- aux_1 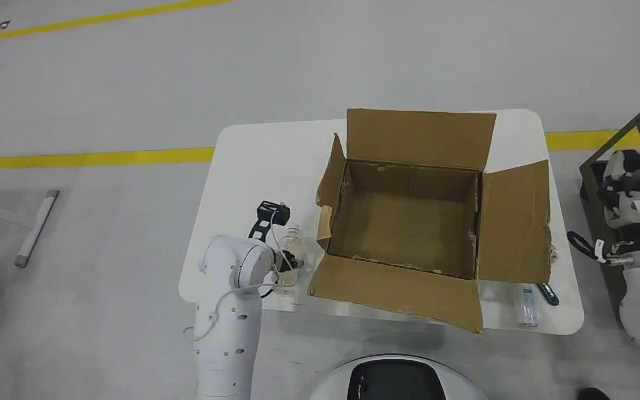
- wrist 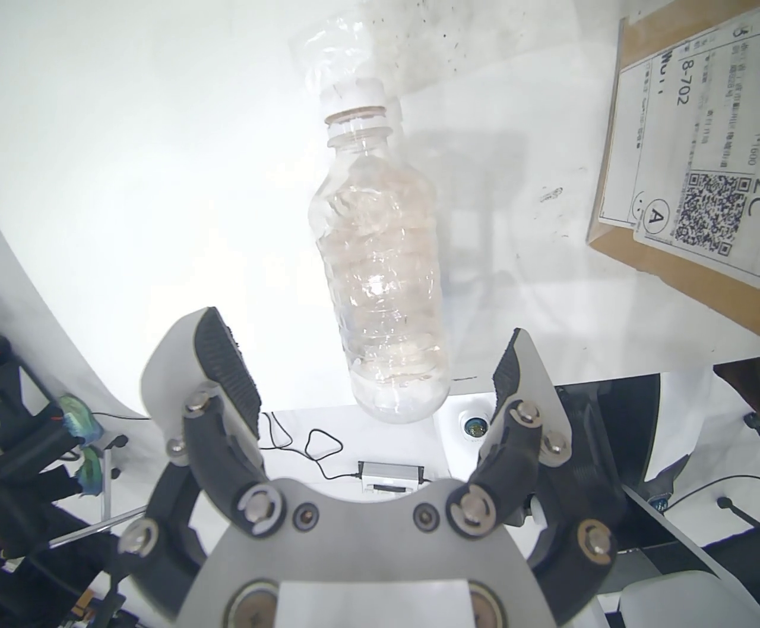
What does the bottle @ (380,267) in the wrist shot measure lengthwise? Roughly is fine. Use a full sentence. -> At its longest, the bottle @ (380,267) in the wrist shot measures roughly 174mm.
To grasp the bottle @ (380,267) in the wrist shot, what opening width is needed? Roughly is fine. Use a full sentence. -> The physical width of the bottle @ (380,267) in the wrist shot comes out to 61mm.
